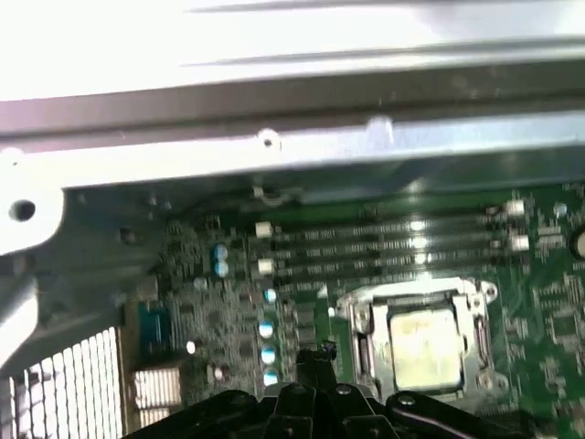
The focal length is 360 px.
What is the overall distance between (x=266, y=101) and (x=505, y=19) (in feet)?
0.89

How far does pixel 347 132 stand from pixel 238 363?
181mm

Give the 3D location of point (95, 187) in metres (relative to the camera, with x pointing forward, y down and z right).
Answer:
(0.074, -0.008, -0.040)

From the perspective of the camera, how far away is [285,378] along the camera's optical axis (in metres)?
0.22

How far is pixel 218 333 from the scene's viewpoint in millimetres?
218

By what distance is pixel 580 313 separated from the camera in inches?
8.90

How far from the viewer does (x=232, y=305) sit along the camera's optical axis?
219mm

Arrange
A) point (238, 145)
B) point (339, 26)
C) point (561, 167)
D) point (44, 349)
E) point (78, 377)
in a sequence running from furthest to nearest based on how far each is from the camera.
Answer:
point (339, 26) > point (561, 167) > point (78, 377) > point (44, 349) > point (238, 145)

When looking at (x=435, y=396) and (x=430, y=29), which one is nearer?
(x=435, y=396)

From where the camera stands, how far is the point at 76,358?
14.3 centimetres

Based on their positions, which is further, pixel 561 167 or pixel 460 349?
pixel 460 349

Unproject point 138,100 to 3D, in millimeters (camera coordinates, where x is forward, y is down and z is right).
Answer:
(72, -25, -31)

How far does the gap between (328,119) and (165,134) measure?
1.30 inches

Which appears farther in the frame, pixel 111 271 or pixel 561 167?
pixel 561 167

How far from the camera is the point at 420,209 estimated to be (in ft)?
0.74

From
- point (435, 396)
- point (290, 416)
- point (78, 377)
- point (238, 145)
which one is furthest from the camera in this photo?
point (435, 396)

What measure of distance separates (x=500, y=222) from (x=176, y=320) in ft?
0.67

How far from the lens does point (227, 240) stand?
0.22m

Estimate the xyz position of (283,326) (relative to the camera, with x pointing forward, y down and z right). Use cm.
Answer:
(21.9, 6.2, -0.5)

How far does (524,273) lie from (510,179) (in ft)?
0.20

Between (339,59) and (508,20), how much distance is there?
4.98 inches

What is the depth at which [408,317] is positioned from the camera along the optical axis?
214 mm

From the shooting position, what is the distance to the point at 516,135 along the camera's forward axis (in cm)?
7.5
